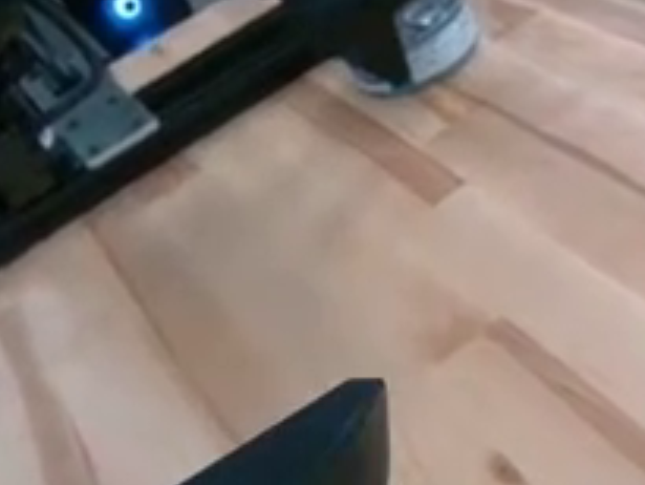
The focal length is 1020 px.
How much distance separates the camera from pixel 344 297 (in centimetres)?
49.8

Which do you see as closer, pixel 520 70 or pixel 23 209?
pixel 520 70

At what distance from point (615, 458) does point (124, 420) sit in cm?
24.0

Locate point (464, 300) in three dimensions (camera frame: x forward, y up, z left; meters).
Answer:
(0.461, -0.026, -0.064)

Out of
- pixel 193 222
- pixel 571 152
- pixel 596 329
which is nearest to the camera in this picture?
pixel 596 329

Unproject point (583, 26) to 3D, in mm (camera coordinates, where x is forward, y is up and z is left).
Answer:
(591, 127, -153)

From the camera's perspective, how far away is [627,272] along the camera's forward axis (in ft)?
1.397

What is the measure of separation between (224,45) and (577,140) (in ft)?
0.971

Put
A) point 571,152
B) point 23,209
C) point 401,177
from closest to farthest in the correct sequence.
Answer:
point 571,152 → point 401,177 → point 23,209

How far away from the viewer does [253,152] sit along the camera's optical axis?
642 millimetres

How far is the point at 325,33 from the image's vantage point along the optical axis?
0.489 metres

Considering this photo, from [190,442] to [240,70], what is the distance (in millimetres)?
299

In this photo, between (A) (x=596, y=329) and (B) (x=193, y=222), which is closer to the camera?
(A) (x=596, y=329)

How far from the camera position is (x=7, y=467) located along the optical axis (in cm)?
51.5

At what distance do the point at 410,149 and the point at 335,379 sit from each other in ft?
0.538

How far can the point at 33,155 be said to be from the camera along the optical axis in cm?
65.4

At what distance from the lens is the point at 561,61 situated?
57.5 centimetres

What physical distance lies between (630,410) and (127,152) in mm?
393

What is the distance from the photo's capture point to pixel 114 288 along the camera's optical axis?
59.3cm

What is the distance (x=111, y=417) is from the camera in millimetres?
509

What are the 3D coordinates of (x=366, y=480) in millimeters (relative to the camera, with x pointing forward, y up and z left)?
(96, -22, -4)

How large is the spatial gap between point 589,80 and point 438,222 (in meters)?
0.121

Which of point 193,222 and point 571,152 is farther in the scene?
point 193,222
